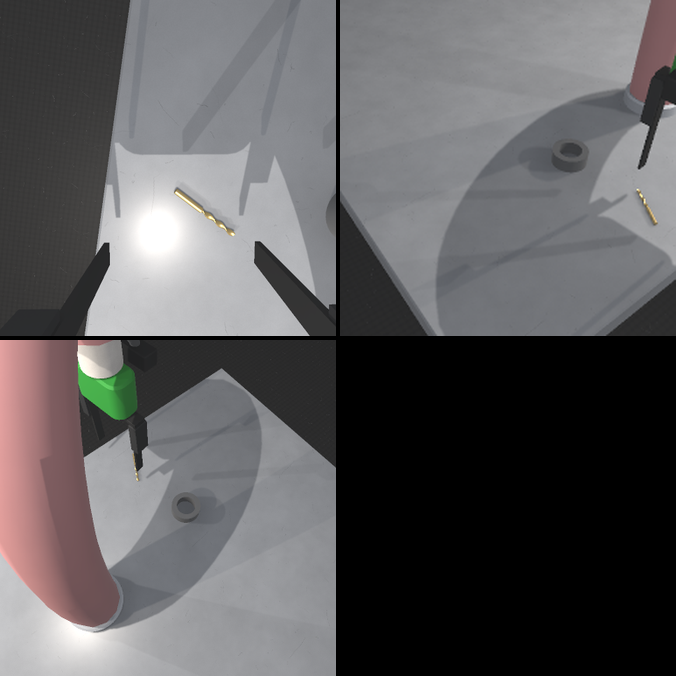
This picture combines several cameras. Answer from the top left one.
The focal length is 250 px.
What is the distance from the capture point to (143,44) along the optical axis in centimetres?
17.9

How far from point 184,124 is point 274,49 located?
8.7 centimetres

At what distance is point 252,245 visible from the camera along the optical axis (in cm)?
19.7

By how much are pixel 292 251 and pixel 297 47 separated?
0.16 meters

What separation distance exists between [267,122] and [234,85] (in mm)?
38

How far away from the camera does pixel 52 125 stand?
3.335ft

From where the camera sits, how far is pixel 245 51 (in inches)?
7.13

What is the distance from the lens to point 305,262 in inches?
7.85

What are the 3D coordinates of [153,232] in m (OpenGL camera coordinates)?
(-0.012, -0.050, -0.194)

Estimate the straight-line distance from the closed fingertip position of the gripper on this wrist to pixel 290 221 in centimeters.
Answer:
9.9

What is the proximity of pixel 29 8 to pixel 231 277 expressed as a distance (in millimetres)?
1199

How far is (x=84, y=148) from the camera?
3.374 feet

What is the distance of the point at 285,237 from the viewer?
197 millimetres

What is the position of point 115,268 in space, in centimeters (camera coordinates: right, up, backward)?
(-4.2, -8.0, -19.6)

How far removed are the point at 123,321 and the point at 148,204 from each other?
0.324 ft

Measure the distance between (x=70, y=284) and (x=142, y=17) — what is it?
1.17 meters

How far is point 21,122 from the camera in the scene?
1.01 meters

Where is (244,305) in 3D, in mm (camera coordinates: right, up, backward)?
(63, -113, -202)

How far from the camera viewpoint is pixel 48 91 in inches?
39.46

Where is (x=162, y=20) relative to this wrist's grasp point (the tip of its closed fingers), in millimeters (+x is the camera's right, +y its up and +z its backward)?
(-13, 159, -26)
